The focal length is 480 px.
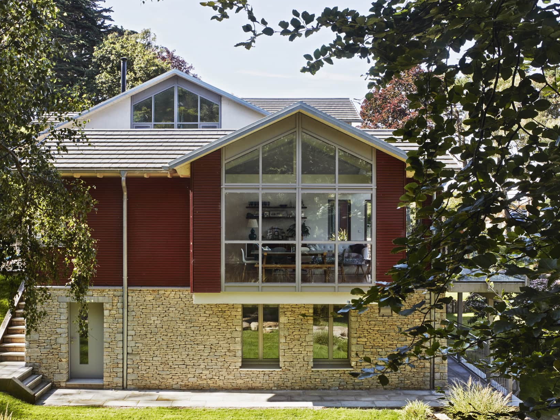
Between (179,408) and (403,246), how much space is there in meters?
9.30

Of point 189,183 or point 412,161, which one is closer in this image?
point 412,161

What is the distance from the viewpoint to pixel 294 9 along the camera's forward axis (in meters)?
2.15

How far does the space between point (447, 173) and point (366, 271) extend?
9270 mm

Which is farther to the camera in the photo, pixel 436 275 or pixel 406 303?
pixel 406 303

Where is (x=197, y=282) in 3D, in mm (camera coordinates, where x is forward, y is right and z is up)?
(10755, -1841, -1624)

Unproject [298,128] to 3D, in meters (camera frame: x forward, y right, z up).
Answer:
(10.75, 0.40, 1.81)

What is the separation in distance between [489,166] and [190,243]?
10.2 meters

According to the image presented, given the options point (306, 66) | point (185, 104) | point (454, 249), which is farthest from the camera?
point (185, 104)

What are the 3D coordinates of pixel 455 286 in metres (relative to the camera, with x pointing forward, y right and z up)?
(11.30, 4.09, -1.78)

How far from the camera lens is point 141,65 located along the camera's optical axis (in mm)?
25318

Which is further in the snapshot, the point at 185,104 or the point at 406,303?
the point at 185,104

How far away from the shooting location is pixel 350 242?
10.8 metres

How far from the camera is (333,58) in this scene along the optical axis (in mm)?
2411

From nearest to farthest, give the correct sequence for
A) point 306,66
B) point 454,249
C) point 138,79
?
point 454,249, point 306,66, point 138,79

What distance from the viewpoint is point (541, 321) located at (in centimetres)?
149

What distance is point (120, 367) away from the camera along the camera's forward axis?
37.2 feet

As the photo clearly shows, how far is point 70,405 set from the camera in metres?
10.2

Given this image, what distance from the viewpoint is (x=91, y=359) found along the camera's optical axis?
11.8 m

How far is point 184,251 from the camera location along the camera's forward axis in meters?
11.5

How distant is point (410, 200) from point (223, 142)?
857 centimetres

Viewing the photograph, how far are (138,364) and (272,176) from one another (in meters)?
5.48

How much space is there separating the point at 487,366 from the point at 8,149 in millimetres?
5255
